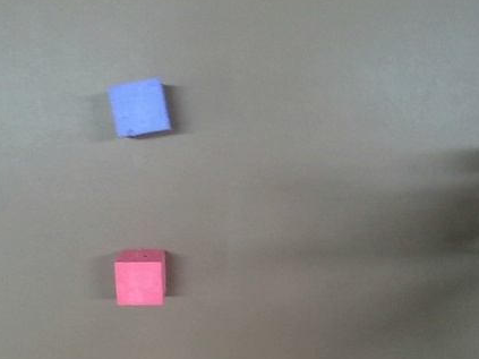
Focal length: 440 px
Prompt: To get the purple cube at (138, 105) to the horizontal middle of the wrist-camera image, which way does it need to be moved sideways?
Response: Right.

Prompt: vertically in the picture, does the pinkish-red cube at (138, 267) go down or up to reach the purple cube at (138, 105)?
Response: Up.

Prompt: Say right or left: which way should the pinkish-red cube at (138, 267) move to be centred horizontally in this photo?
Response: Right.

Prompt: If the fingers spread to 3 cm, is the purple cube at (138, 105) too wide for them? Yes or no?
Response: Yes.

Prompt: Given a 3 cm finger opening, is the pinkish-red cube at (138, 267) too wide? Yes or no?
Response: Yes.

